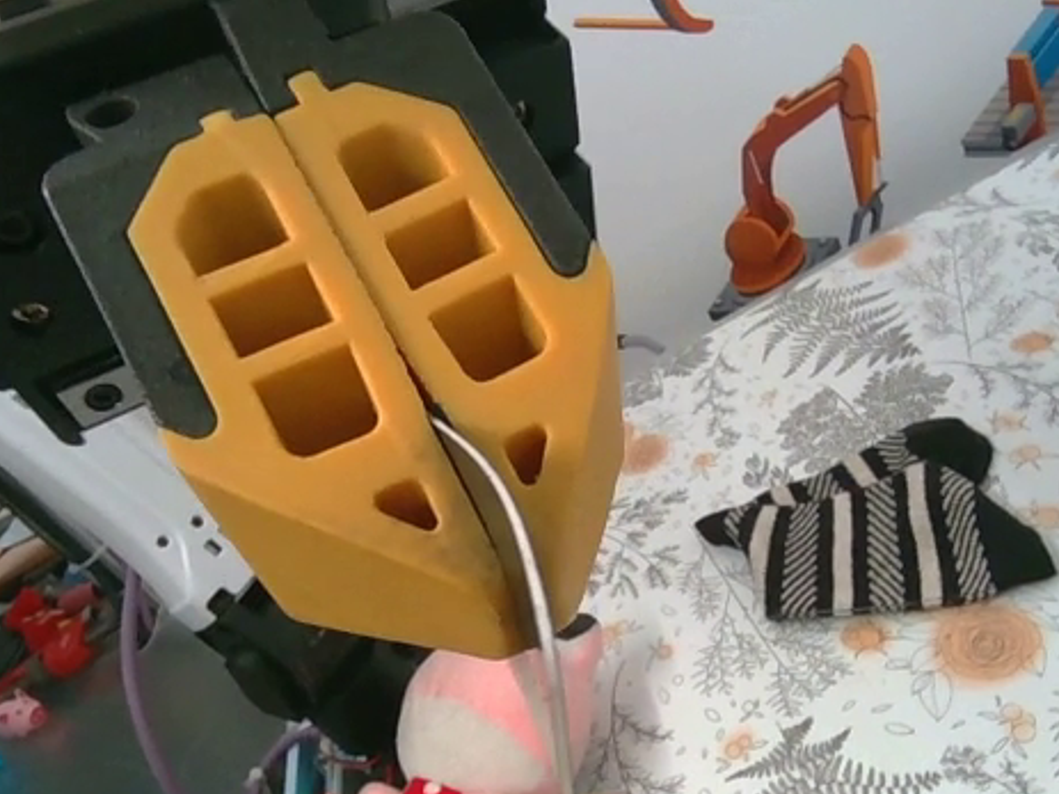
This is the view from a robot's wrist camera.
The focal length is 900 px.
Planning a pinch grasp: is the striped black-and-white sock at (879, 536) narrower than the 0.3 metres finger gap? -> yes
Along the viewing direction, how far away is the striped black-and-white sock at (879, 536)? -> 46.3 centimetres or so.
